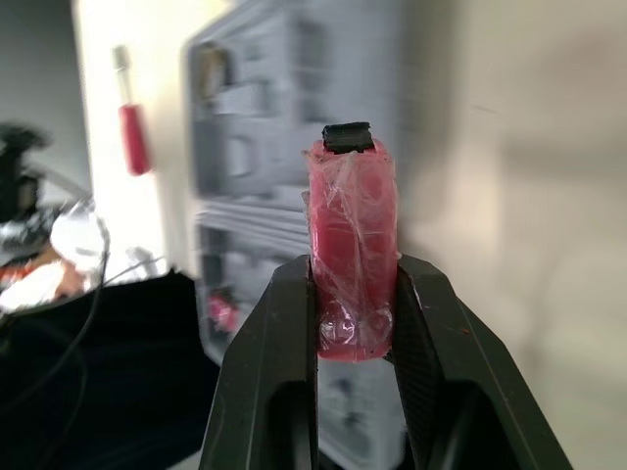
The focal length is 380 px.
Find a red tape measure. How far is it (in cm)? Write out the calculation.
Position in the image: (351, 256)
Opposite edges: (350, 123), (354, 360)
Span in the image = sqrt((354 - 350)^2 + (360 - 123)^2) = 237 px
Physical span: about 5.1 cm
Depth = focal length * physical span / span in the image = 380 * 5.1 / 237 = 8.2 cm
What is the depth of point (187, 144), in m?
0.359
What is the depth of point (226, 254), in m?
0.310
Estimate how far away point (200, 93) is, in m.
0.295
